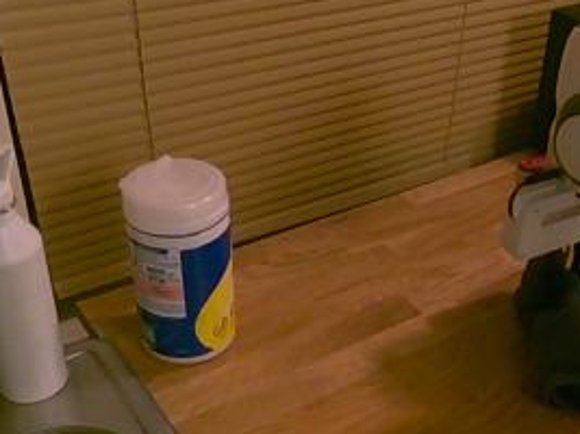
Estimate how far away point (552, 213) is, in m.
0.943
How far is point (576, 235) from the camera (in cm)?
97.9
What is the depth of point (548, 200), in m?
0.926
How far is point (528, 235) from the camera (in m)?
0.934
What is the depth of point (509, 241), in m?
0.943
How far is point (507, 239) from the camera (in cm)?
94.6
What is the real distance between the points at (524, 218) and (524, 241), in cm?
2.9
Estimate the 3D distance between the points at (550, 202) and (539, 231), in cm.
3.4
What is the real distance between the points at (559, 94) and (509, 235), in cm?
15.9
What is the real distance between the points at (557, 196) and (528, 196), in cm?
3.2
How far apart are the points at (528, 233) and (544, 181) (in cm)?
5.8
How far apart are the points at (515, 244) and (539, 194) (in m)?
0.059
